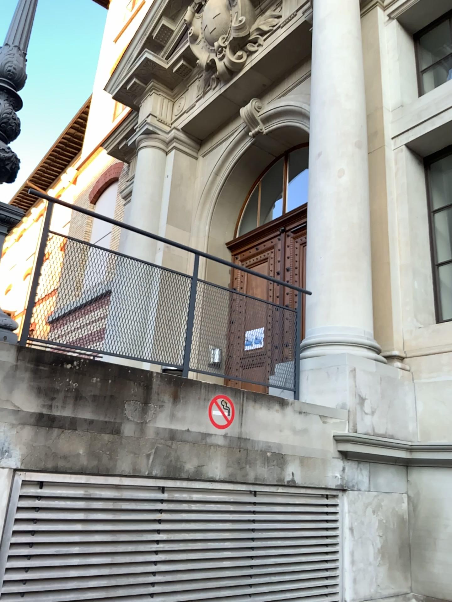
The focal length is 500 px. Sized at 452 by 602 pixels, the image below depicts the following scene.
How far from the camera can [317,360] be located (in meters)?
4.02

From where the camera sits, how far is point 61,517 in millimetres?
2318

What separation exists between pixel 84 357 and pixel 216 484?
1.08 m

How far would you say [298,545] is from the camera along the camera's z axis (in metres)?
3.19

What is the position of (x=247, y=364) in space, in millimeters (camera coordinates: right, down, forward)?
(166, 527, 3781)

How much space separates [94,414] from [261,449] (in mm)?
1137

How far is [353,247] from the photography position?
455 centimetres

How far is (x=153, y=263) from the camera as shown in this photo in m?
3.41

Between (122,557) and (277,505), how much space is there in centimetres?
108

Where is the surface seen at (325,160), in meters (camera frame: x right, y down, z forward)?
(0.96, -1.30, 4.84)

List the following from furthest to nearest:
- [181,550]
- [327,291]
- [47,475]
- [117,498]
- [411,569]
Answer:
[327,291]
[411,569]
[181,550]
[117,498]
[47,475]

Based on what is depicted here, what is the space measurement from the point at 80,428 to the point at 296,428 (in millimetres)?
1512

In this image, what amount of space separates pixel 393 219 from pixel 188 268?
2392 mm

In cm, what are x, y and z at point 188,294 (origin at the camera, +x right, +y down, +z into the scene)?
(-26, 0, 356)

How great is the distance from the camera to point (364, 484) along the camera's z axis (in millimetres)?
3658

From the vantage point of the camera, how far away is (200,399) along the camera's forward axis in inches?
116

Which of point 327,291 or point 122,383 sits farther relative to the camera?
point 327,291

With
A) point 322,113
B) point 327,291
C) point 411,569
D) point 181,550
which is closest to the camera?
point 181,550

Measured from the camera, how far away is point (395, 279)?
470 cm

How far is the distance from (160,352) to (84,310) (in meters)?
0.57

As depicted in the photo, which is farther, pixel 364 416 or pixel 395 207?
pixel 395 207

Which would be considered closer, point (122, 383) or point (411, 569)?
point (122, 383)

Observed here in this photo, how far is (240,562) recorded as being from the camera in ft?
9.49
